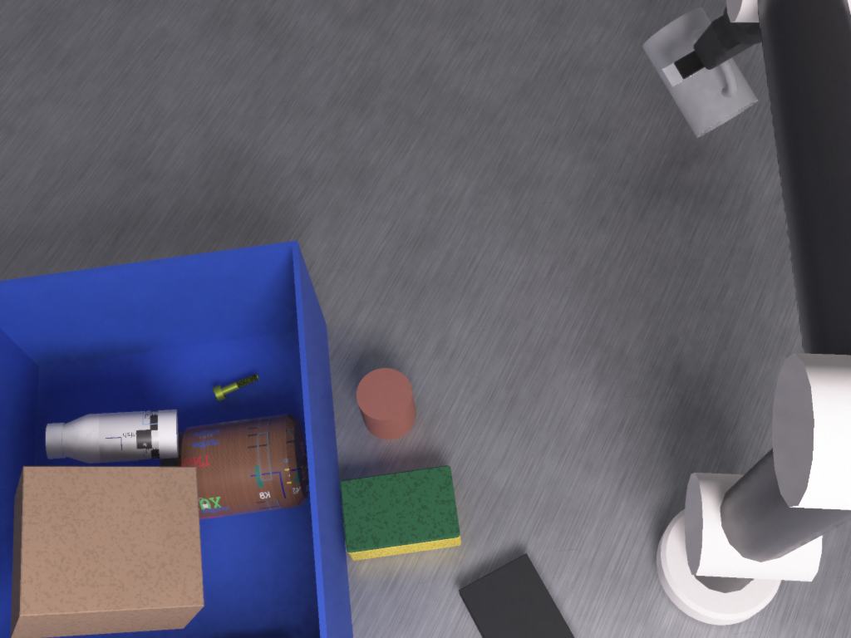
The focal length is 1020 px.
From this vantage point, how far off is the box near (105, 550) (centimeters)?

77.9 centimetres.

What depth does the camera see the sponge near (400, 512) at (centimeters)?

91.4 centimetres.

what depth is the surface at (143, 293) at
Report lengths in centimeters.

93.2 centimetres.

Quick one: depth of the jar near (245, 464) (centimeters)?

89.3 centimetres.

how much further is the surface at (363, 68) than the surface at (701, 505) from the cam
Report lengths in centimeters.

42.5 centimetres.

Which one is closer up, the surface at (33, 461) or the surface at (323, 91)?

The surface at (33, 461).

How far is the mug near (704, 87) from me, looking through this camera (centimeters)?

102.2 centimetres.

